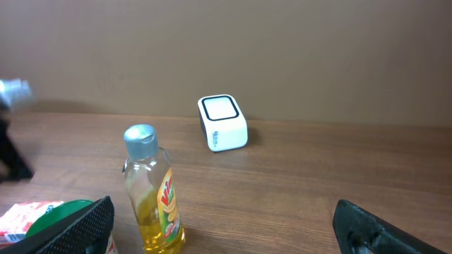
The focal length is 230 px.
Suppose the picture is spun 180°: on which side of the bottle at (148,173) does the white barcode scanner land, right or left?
Left
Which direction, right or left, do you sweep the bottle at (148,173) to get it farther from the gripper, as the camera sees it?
Left
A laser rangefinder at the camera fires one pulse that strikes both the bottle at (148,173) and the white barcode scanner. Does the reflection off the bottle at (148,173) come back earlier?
Yes
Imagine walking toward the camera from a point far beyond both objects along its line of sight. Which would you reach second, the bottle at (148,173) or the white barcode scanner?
The bottle
